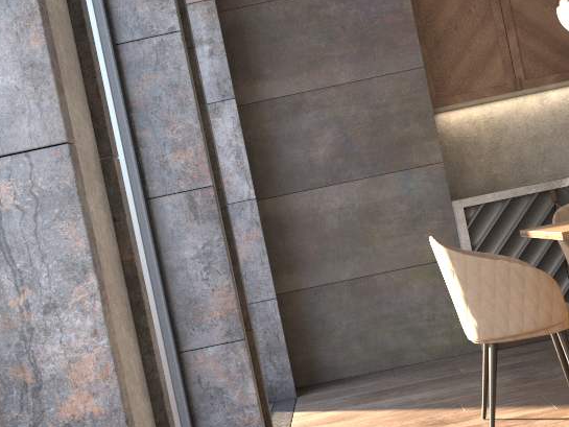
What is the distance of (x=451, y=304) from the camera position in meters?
5.71

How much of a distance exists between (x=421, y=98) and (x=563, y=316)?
249cm

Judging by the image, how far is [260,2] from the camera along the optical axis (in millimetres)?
5790

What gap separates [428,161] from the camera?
5.72 meters

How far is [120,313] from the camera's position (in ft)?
6.09

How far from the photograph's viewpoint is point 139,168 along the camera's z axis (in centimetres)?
352

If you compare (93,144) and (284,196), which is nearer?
(93,144)

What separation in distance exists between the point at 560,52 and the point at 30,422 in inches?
194

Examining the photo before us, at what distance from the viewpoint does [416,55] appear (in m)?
5.73

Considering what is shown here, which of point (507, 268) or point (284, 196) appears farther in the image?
point (284, 196)

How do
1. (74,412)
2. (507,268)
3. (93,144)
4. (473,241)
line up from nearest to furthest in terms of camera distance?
(74,412)
(93,144)
(507,268)
(473,241)

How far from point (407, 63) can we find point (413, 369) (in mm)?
1886

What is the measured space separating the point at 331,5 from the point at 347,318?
1951 mm

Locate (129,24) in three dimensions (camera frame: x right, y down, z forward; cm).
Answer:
(-59, -72, 356)

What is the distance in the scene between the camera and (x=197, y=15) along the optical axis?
547 cm

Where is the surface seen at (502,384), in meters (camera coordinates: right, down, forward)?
(1.10, 0.86, 4.59)

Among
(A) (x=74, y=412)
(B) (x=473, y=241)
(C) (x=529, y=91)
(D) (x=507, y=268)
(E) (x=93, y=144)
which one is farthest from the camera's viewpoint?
(C) (x=529, y=91)

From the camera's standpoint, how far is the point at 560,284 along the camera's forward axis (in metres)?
5.60

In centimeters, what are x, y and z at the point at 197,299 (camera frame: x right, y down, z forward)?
(-33, 33, 354)

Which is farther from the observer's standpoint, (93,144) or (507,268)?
(507,268)

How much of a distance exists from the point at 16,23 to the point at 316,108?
4.20 metres

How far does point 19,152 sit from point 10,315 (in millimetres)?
287

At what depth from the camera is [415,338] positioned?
572cm
